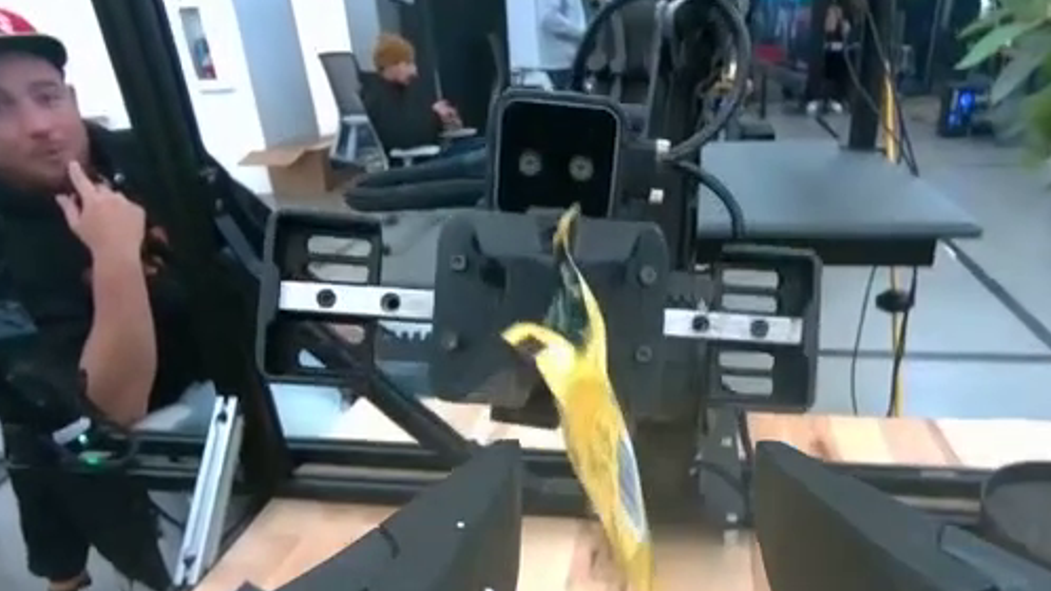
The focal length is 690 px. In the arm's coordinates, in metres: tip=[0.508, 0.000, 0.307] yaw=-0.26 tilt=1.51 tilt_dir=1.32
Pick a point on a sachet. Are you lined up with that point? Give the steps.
Sachet: pixel (604, 444)
Where the gripper would land, going straight down: below the picture
Offset right in the picture ≈ -0.006 m
Offset up in the picture ≈ 0.009 m
Picture right, in the arm's axes = (cos(yaw), sin(yaw)) = (cos(-0.26), sin(-0.26)) = (0.966, -0.257)
Picture up, in the arm's axes = (-sin(yaw), cos(yaw)) = (0.257, 0.966)
Move = offset right * picture right + offset up * picture up = -0.006 * (0.966, -0.257) + 0.009 * (0.257, 0.966) = (-0.003, 0.010) m
Target = tip + move = (0.508, 0.000) + (-0.003, 0.010) = (0.505, 0.010) m
Distance to move = sqrt((-0.003)^2 + 0.010^2) = 0.010 m
Lined up (within 0.02 m)? 0.010 < 0.02, so yes
